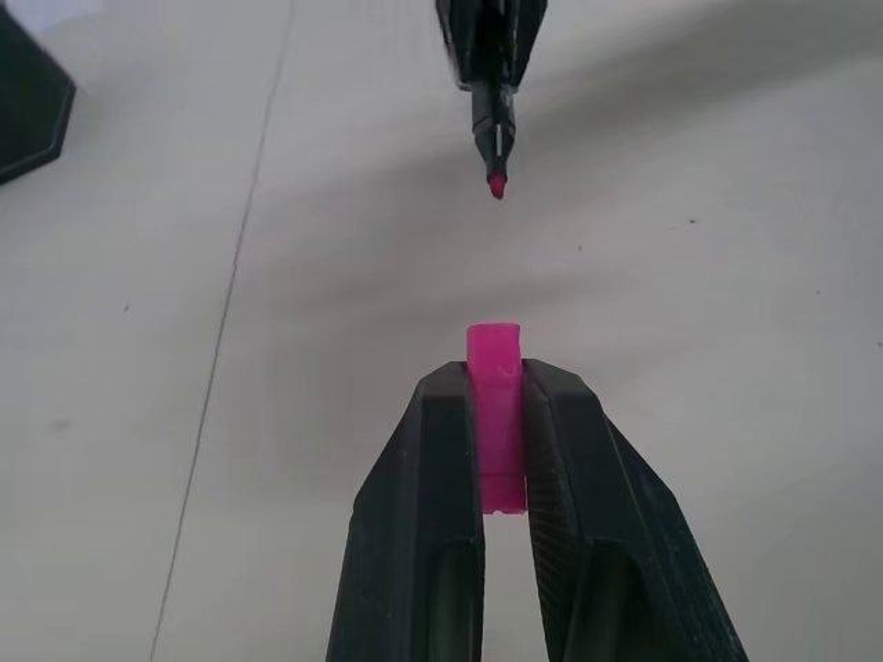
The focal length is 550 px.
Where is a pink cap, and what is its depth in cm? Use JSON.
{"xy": [491, 344], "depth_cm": 9.3}
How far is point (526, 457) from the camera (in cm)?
8.8
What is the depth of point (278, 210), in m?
0.30
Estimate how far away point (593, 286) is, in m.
0.21
